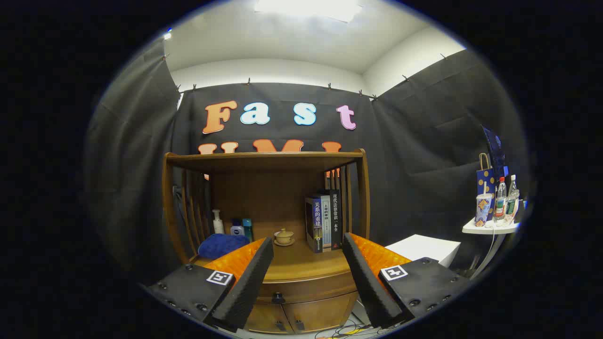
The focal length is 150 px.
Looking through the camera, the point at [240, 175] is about 72.6 cm away.
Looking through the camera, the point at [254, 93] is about 146.6 cm away.
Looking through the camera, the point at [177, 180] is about 99.3 cm away.
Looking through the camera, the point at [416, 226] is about 104.2 cm away.
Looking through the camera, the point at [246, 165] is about 50.5 cm away.
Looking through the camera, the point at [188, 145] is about 121.0 cm away.
